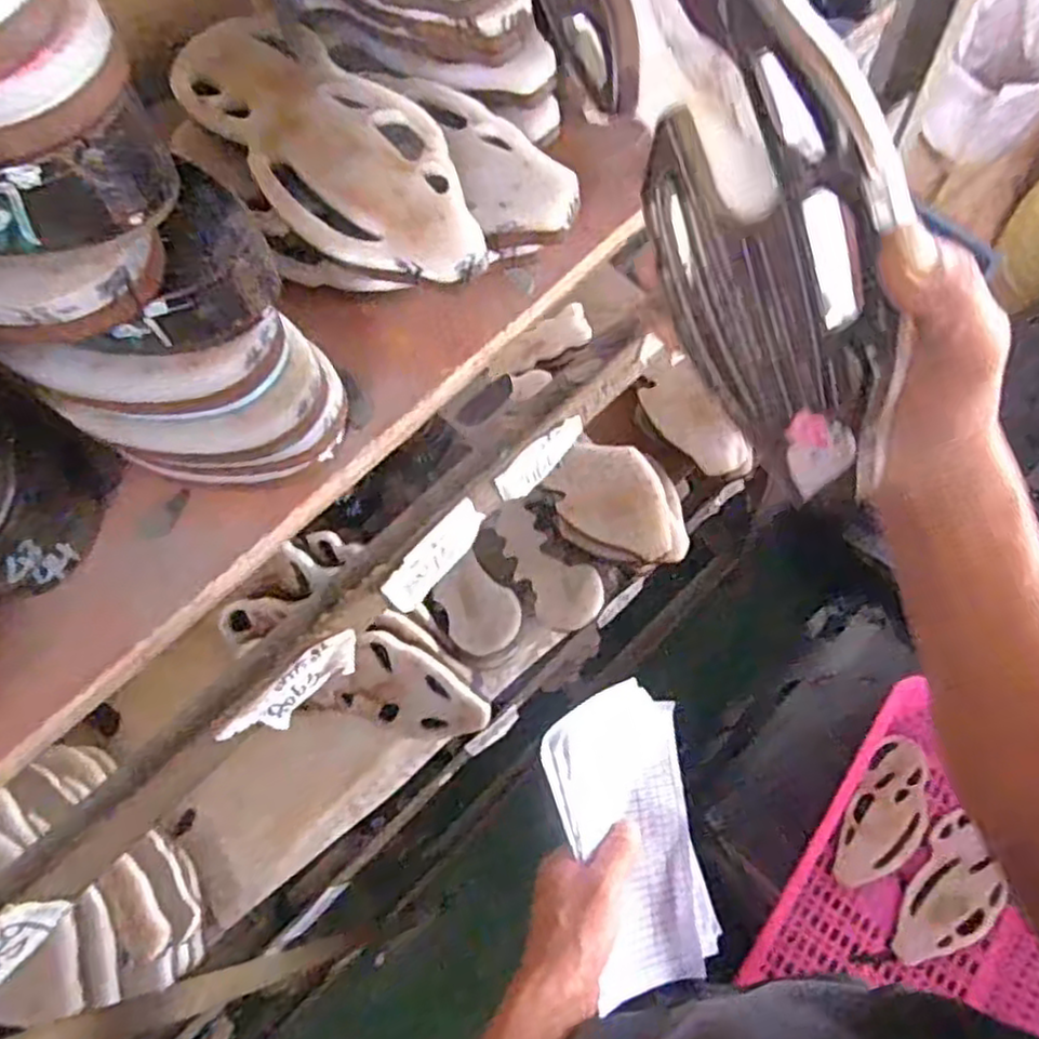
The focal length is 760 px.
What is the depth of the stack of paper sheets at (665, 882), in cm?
55.5
